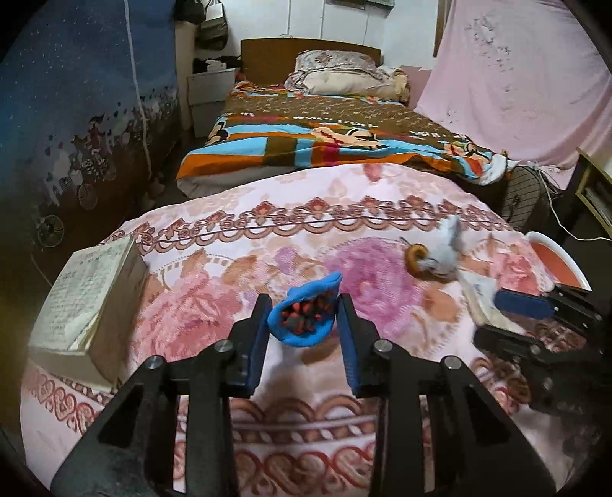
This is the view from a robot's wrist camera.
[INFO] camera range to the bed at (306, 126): 30.5 inches
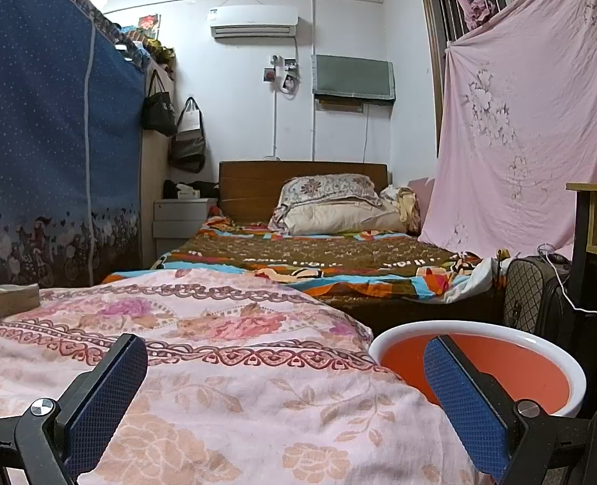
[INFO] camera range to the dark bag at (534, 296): 28.2 inches
